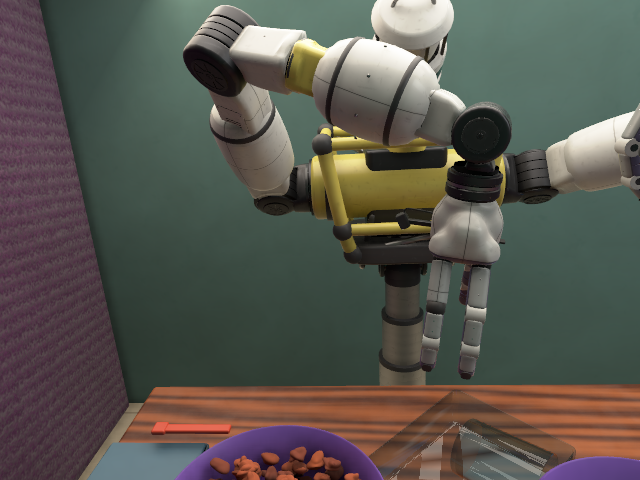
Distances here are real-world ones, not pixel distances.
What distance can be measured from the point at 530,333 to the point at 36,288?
190.4 cm

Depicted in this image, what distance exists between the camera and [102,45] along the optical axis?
1696mm

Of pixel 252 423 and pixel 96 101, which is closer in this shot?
pixel 252 423

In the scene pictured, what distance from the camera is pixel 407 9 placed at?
3.098 ft

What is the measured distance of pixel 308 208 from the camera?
1273 mm

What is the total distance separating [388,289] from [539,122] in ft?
2.863

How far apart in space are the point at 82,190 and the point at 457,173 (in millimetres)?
1663

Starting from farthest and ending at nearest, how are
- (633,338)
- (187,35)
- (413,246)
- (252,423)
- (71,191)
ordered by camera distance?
(633,338) → (71,191) → (187,35) → (413,246) → (252,423)

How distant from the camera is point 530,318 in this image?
6.327 ft

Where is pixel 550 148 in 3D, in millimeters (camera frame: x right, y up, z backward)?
(598, 237, -1202)

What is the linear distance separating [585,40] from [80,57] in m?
1.798

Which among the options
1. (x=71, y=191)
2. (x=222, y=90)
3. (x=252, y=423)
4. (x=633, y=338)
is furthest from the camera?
(x=633, y=338)

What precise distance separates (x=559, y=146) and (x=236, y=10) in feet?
2.799

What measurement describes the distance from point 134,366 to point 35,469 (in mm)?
623

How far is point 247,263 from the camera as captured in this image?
1.935m

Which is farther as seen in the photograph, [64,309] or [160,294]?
[160,294]

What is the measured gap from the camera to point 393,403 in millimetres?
961

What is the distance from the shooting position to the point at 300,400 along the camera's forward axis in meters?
0.987

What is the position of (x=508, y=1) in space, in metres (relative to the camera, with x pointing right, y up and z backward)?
(0.635, 0.804, -1.562)

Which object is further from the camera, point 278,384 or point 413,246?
point 278,384

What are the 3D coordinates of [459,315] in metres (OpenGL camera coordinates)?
(0.586, -0.317, -1.946)

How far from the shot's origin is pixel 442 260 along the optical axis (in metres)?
0.724

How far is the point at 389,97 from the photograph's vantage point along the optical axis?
0.667m
